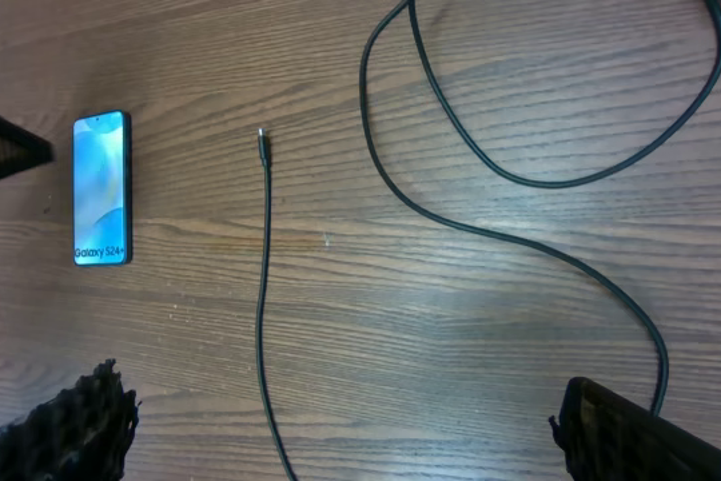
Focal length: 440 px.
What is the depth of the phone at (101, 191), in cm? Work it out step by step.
Actual span ≈ 15.7 cm
Edges: (101, 114), (102, 265)
Span in the image = sqrt((102 - 101)^2 + (265 - 114)^2) = 151 px
Depth = focal length * actual span / span in the image = 440 * 15.7 / 151 = 45.7 cm
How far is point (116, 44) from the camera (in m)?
0.457
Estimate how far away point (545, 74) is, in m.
0.310
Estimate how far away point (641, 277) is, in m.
0.285
